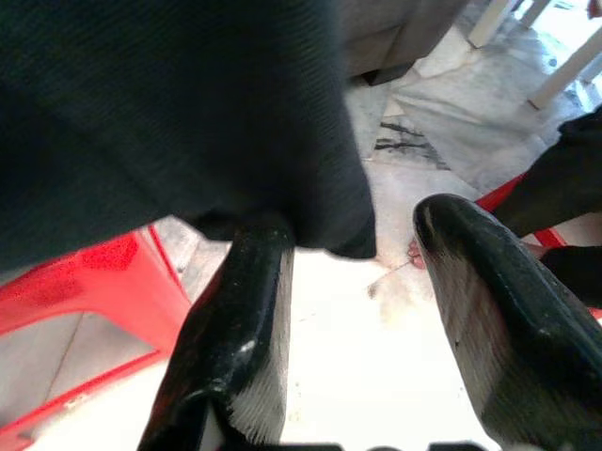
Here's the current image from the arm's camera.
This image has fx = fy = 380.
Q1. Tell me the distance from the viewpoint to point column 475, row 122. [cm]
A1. 99.5 centimetres

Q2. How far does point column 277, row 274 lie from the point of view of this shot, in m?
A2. 0.069 metres

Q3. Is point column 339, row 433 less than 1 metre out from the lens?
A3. yes

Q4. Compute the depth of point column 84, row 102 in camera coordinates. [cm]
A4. 7.2 centimetres

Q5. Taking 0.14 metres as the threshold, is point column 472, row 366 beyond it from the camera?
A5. no

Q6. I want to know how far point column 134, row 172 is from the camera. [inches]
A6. 3.6 inches

